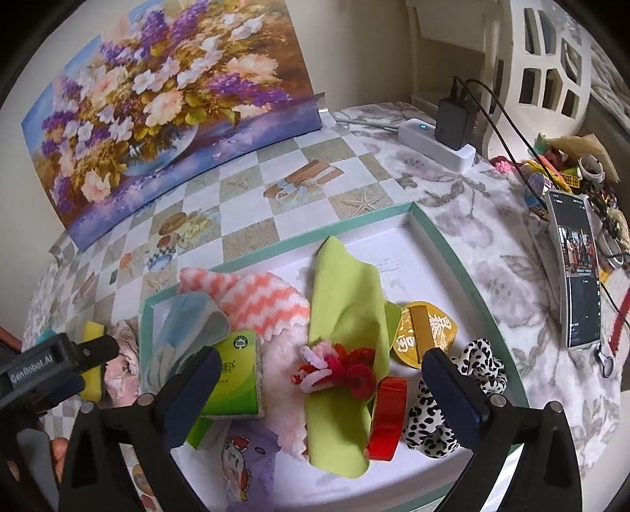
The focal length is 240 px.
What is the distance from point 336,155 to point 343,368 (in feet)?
0.933

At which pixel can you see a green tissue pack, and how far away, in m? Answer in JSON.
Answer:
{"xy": [236, 378], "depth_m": 0.146}

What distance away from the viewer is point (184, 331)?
155 mm

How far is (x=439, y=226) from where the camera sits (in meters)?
0.230

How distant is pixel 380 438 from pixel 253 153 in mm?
412

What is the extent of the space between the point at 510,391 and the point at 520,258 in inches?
5.68

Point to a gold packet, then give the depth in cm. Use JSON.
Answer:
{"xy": [425, 331], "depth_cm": 16.2}

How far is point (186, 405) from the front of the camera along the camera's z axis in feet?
0.229

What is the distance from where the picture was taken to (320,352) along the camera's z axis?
0.516 feet

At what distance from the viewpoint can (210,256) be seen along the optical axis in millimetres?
260

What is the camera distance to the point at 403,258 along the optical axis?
0.706 ft

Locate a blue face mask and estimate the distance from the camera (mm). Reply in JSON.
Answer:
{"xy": [188, 327], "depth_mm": 156}

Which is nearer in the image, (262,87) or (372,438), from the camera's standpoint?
(372,438)

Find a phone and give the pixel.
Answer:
(579, 276)

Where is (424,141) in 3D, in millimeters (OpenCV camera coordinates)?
(147, -190, 278)

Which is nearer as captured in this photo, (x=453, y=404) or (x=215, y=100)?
(x=453, y=404)

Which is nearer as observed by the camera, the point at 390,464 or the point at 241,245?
the point at 390,464

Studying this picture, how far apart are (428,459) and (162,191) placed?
523mm

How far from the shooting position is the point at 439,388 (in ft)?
0.271

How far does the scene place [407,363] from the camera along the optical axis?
0.513 feet

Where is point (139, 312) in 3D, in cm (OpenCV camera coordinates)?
(-22.3, 4.4, 23.8)

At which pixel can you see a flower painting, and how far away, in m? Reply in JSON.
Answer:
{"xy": [157, 110], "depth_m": 0.260}

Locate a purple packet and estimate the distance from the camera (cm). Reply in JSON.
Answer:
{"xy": [243, 465], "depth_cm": 11.3}
